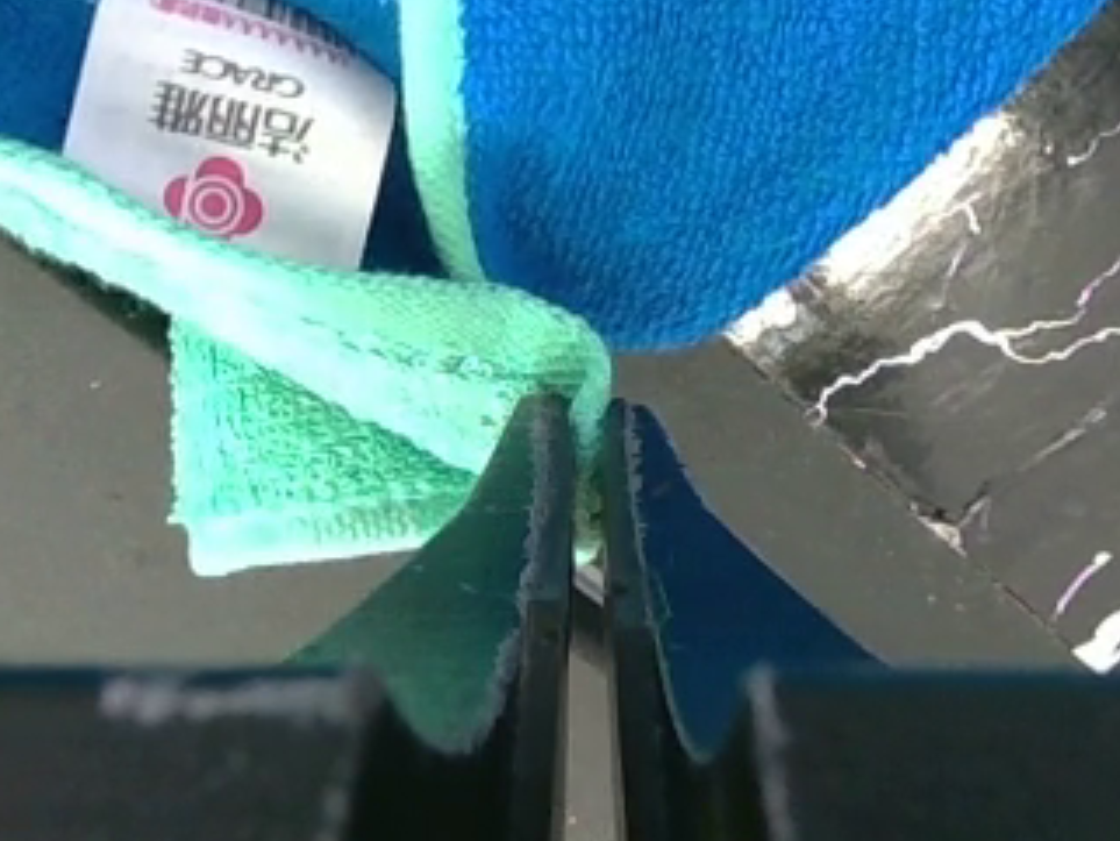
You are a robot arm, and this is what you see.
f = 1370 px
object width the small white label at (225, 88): 30 millimeters.
